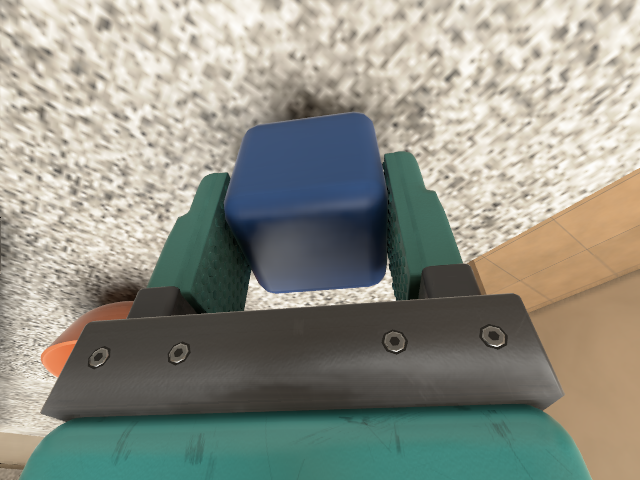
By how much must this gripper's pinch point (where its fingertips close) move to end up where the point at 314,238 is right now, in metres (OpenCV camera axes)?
(0.001, 0.015, -0.021)

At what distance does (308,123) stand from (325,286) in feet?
0.211

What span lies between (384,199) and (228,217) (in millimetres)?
50

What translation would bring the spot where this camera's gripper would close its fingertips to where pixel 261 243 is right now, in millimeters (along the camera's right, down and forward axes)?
(-17, 17, -19)

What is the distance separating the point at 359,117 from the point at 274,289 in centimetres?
7.6

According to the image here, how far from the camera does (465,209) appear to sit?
7.95 inches

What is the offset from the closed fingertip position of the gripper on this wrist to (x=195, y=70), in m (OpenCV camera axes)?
(-0.051, -0.058, 0.011)

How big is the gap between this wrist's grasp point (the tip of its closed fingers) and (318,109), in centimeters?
5.2

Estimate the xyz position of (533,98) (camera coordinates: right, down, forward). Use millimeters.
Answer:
(98, -65, 149)

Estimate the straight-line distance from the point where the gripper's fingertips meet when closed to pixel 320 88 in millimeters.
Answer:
55

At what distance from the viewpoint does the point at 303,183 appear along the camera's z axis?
0.102 meters

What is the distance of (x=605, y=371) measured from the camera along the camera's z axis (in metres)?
1.606

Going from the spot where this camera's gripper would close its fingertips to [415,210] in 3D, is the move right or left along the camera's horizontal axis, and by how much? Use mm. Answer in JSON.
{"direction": "right", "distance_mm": 30}

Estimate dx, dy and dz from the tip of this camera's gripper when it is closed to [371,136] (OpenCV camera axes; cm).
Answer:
(2.2, -2.2, -1.2)

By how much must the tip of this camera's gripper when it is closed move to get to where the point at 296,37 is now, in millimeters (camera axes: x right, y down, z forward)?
(-6, -66, 1)

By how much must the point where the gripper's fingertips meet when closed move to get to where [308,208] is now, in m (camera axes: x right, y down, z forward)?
(0.000, 0.006, -0.030)

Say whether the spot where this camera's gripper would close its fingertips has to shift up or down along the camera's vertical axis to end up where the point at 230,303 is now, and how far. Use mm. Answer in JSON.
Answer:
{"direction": "down", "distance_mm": 37}

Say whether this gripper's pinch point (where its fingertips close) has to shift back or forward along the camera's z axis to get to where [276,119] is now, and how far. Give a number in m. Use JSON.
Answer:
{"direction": "forward", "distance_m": 0.028}

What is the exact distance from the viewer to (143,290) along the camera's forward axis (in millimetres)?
85

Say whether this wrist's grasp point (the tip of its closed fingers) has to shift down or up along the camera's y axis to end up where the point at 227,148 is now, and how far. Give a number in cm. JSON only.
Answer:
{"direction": "up", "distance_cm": 3.2}
